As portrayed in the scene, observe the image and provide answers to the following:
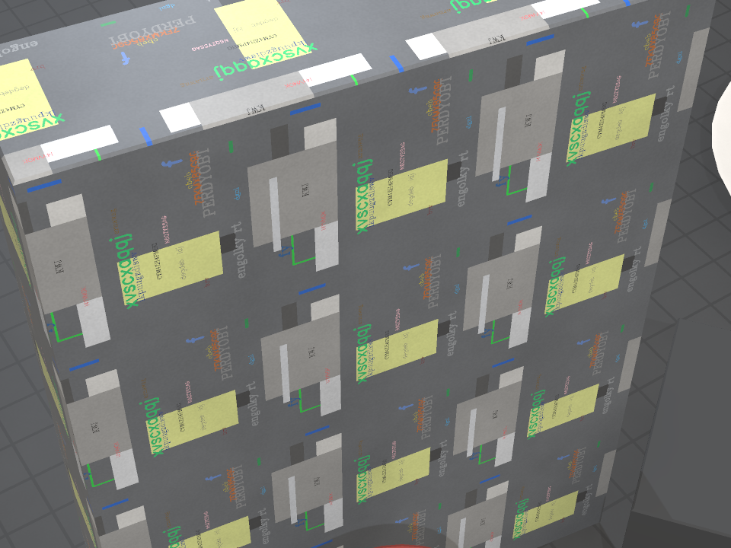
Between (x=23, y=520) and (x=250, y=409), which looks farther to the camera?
(x=23, y=520)

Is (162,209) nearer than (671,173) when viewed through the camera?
Yes

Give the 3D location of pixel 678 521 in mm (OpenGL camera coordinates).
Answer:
(119, -94, -547)

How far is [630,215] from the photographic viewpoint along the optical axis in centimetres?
47.4

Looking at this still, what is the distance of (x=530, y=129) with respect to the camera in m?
0.422

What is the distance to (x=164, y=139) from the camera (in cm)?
36.5

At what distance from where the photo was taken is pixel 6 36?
849 mm

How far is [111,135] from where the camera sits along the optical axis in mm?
365

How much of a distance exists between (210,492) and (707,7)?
0.222m

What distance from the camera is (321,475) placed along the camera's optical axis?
50.1 centimetres

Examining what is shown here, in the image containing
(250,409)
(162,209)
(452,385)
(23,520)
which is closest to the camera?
(162,209)

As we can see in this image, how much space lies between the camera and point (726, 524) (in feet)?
1.790

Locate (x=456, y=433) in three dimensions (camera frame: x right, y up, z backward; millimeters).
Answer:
(33, -58, -520)

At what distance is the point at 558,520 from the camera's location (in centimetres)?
60.2

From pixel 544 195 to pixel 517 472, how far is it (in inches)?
5.95

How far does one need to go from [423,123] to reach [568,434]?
0.197 metres

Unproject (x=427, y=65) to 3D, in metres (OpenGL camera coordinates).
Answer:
(0.017, 0.056, -0.386)

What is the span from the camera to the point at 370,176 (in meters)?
0.407

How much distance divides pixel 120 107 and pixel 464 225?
4.69 inches

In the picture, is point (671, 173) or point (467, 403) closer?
point (671, 173)

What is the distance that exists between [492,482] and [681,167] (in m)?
0.284

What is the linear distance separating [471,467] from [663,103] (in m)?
0.169

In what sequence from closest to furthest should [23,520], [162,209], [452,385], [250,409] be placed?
[162,209]
[250,409]
[452,385]
[23,520]
